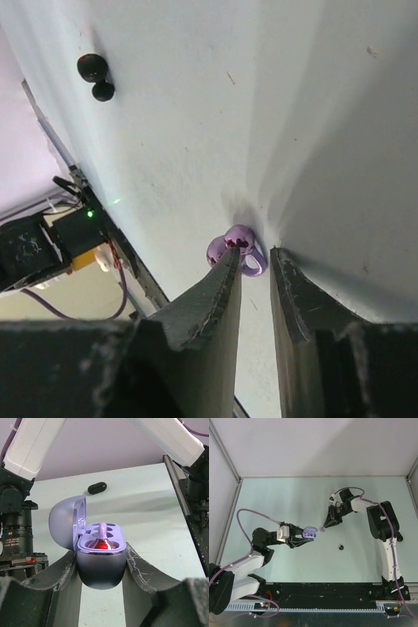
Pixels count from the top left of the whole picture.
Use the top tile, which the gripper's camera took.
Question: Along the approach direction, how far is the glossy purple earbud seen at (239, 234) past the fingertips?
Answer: ~0.4 inches.

